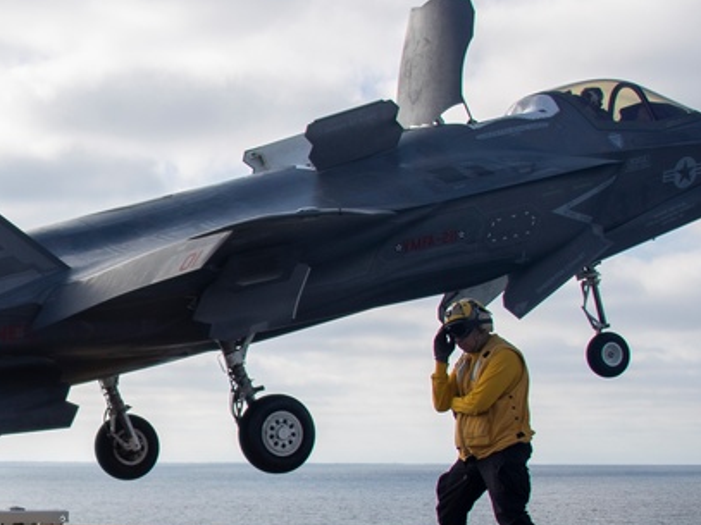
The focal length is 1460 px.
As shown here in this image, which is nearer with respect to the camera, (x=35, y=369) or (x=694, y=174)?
(x=35, y=369)

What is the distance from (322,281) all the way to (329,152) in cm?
201

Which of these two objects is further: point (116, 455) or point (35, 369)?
point (116, 455)

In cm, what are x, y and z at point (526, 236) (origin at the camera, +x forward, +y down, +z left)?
(2264, -39, -265)

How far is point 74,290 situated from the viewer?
791 inches

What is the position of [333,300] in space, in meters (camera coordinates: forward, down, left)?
(21.72, 0.56, 0.26)

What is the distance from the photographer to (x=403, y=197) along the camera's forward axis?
21.7 metres

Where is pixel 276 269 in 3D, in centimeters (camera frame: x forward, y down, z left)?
(2103, 10, 107)

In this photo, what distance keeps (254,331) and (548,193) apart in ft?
16.8

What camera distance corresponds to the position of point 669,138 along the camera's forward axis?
2436cm

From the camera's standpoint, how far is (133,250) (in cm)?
2147

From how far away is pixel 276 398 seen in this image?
860 inches

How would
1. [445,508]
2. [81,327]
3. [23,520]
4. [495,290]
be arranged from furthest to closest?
1. [23,520]
2. [495,290]
3. [81,327]
4. [445,508]

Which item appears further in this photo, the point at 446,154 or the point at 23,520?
the point at 23,520

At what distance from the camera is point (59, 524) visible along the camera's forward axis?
31.7 m

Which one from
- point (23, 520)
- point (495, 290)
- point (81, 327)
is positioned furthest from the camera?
point (23, 520)

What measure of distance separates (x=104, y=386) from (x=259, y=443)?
351 cm

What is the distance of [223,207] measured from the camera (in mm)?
22069

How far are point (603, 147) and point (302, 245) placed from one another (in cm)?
568

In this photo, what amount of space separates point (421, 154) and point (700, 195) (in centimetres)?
498

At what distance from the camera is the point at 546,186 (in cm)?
2272

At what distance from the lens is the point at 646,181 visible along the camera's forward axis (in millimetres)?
24016

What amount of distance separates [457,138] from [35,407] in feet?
25.7
